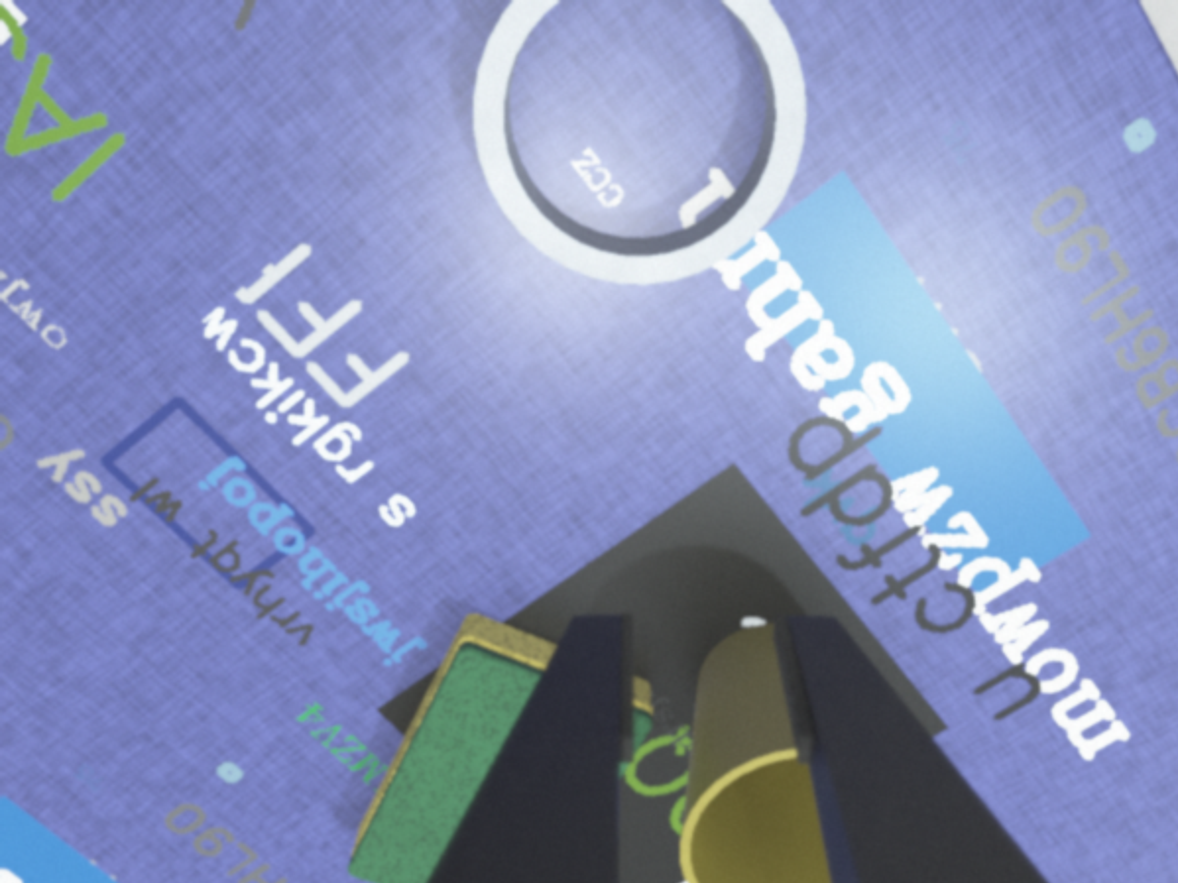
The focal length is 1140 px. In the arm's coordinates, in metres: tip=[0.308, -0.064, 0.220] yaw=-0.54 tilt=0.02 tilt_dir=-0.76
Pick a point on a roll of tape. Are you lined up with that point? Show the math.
Roll of tape: pixel (661, 248)
Going straight down, the gripper lands at: (652, 260)
Error right in the picture ≈ 0.003 m
Error up in the picture ≈ 0.002 m
Picture right, in the arm's axes = (cos(yaw), sin(yaw)) = (cos(-0.54), sin(-0.54)) = (0.858, -0.514)
Picture up, in the arm's axes = (-sin(yaw), cos(yaw)) = (0.514, 0.858)
Move = error right * picture right + error up * picture up = 0.003 * (0.858, -0.514) + 0.002 * (0.514, 0.858) = (0.004, 0.000) m
Goal = tip + move = (0.308, -0.064) + (0.004, 0.000) = (0.312, -0.064) m
Length of the move = sqrt(0.004^2 + 0.000^2) = 0.004 m
Lined up (within 0.02 m)? 0.004 < 0.02, so yes
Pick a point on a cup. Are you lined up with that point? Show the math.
Cup: pixel (762, 811)
Going straight down, the gripper lands at: (652, 260)
Error right in the picture ≈ 0.039 m
Error up in the picture ≈ -0.196 m
Picture right, in the arm's axes = (cos(yaw), sin(yaw)) = (cos(-0.54), sin(-0.54)) = (0.858, -0.514)
Picture up, in the arm's axes = (-sin(yaw), cos(yaw)) = (0.514, 0.858)
Move = error right * picture right + error up * picture up = 0.039 * (0.858, -0.514) + (-0.196) * (0.514, 0.858) = (-0.067, -0.188) m
Goal = tip + move = (0.308, -0.064) + (-0.067, -0.188) = (0.241, -0.252) m
Length of the move = sqrt((-0.067)^2 + (-0.188)^2) = 0.200 m
Lined up (within 0.02 m)? 0.200 >= 0.02, so no
